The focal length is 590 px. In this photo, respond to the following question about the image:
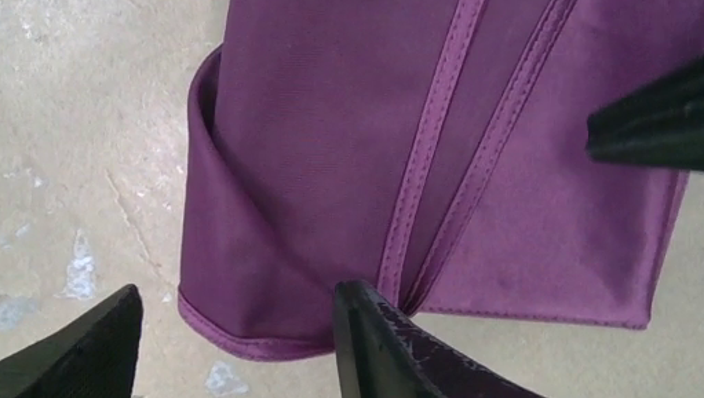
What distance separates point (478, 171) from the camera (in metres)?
0.205

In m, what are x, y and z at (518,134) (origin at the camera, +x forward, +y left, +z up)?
(0.203, -0.054, 0.021)

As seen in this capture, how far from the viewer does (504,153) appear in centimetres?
20.5

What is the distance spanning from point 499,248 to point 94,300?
0.152m

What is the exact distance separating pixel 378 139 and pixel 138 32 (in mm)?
88

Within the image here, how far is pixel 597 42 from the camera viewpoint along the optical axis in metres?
0.195

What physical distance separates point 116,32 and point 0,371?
136mm

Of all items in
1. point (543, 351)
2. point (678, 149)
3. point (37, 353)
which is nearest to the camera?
point (37, 353)

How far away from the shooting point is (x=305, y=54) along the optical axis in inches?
7.31

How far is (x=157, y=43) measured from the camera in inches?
7.53

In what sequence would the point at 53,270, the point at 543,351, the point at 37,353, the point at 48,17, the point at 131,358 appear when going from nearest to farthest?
1. the point at 37,353
2. the point at 131,358
3. the point at 48,17
4. the point at 53,270
5. the point at 543,351

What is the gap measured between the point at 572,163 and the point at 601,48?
0.037 m

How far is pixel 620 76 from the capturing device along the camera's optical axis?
0.650 ft

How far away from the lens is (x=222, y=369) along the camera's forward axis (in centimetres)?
23.2

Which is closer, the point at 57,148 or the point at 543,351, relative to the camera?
the point at 57,148

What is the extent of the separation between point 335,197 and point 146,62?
7.9cm

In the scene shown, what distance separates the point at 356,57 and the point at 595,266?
11.0cm

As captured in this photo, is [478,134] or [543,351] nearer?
[478,134]

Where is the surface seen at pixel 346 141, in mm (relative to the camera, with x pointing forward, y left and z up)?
(197, 2, 19)

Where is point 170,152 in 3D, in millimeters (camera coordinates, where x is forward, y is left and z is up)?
(203, 64, 17)

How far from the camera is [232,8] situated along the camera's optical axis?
0.598 feet

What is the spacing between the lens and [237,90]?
184 mm

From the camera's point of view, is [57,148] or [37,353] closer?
[37,353]
